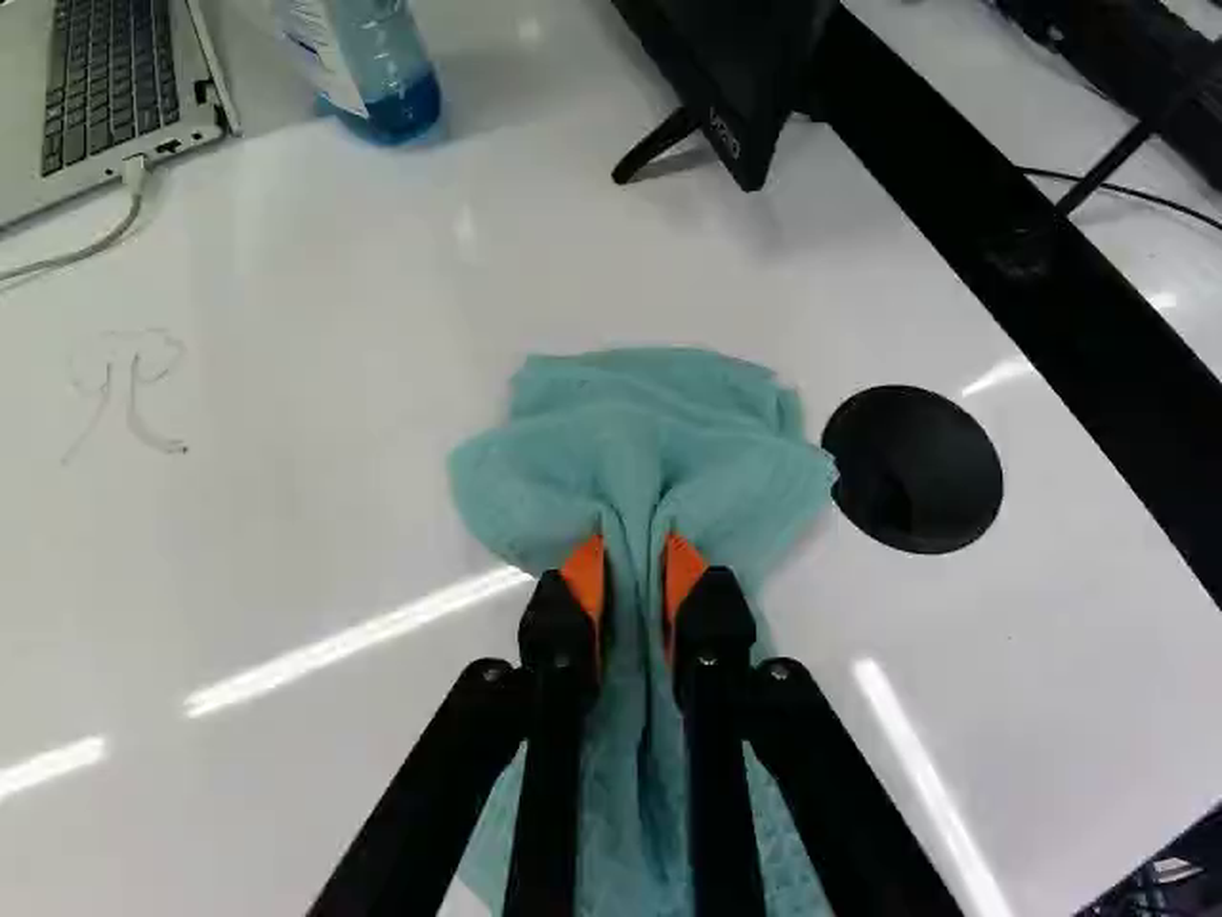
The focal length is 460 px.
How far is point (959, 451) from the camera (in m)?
0.231
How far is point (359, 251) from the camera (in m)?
0.278
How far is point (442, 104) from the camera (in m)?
0.320
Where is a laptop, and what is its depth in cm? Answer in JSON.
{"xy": [163, 96], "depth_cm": 30.9}
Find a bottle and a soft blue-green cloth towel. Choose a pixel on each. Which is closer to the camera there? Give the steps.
Bottle: at (358, 48), depth ≈ 25.2 cm
Soft blue-green cloth towel: at (631, 447), depth ≈ 21.1 cm
Comparison: 21.1 < 25.2
Closer to the camera: soft blue-green cloth towel
